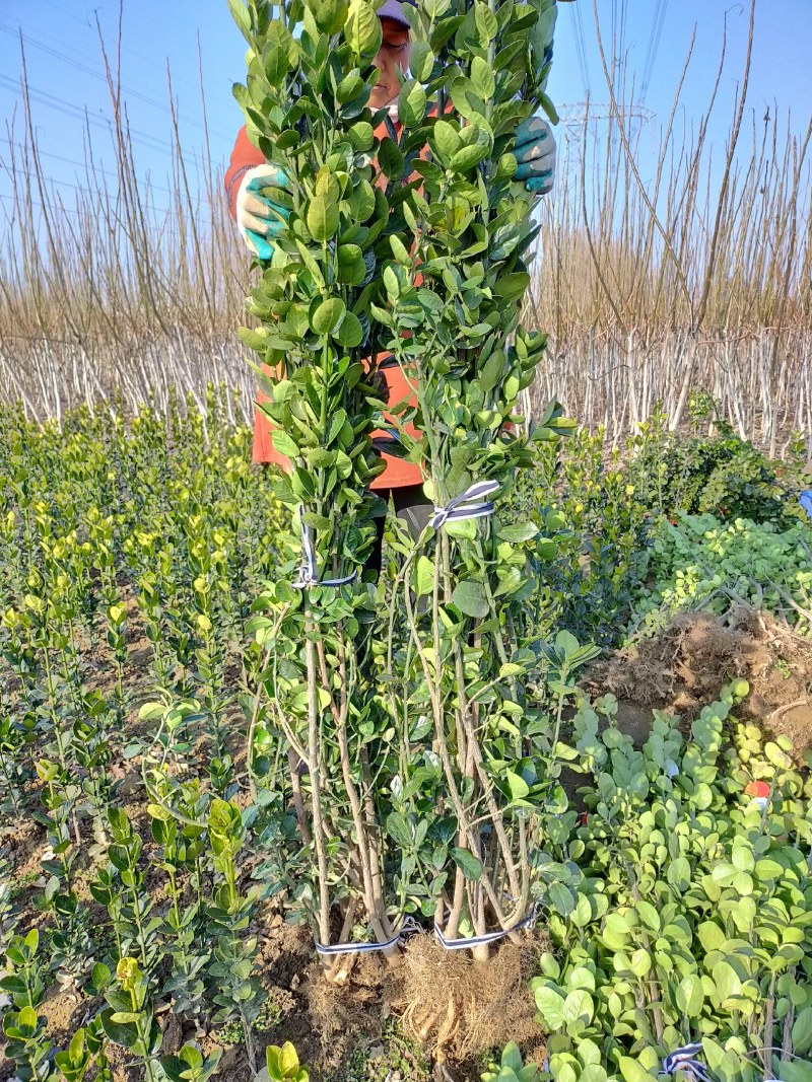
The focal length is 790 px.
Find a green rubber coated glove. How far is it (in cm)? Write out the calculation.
Location: (261, 209)
Edges: (259, 258), (263, 165)
Size in the image = sqrt((263 - 259)^2 + (258 - 165)^2) = 93 px
True size ≈ 14.3 cm
Depth = focal length * true size / size in the image = 790 * 14.3 / 93 = 121.5 cm
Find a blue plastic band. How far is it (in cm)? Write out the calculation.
Location: (486, 935)
Edges: (441, 946), (535, 921)
Size in the image = sqrt((535 - 441)^2 + (946 - 921)^2) = 97 px
True size ≈ 15.9 cm
Depth = focal length * true size / size in the image = 790 * 15.9 / 97 = 129.5 cm
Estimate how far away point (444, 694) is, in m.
1.27
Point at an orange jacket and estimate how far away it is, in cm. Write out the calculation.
Location: (391, 370)
Edges: (242, 130), (375, 490)
Size in the image = sqrt((375 - 242)^2 + (490 - 130)^2) = 384 px
True size ≈ 79.7 cm
Depth = focal length * true size / size in the image = 790 * 79.7 / 384 = 164.0 cm
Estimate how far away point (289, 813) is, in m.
1.36
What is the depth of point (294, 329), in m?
1.11
